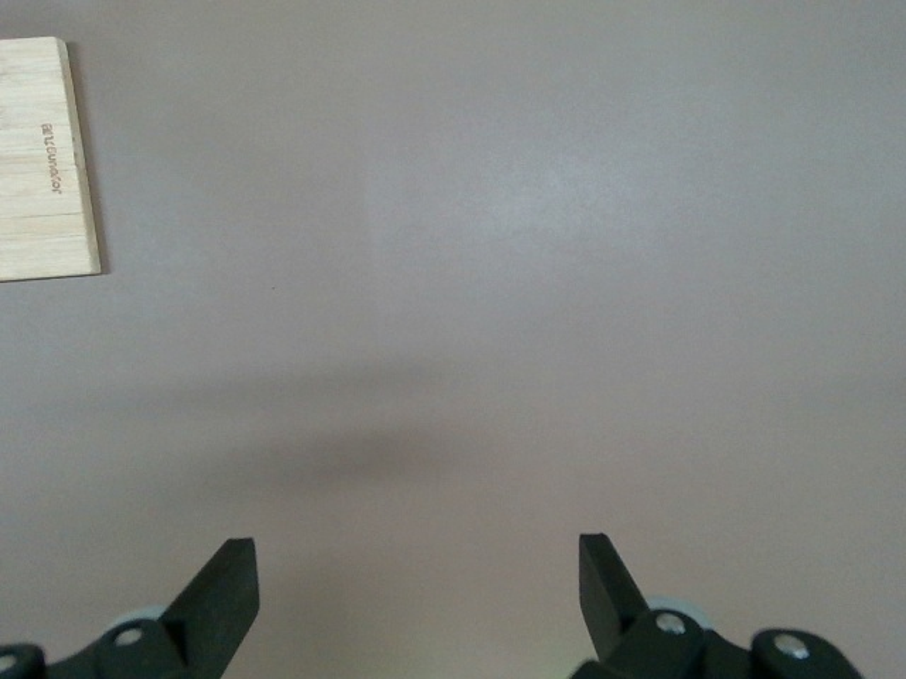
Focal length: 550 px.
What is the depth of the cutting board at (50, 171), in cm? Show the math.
Actual span ~ 23.9 cm
Edges: (50, 37), (50, 276)
Apparent span = 276 - 37 = 239 px
Distance = focal length * actual span / apparent span = 550 * 23.9 / 239 = 55.0 cm
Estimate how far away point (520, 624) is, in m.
0.65
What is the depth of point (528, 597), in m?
0.64
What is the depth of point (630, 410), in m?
0.61
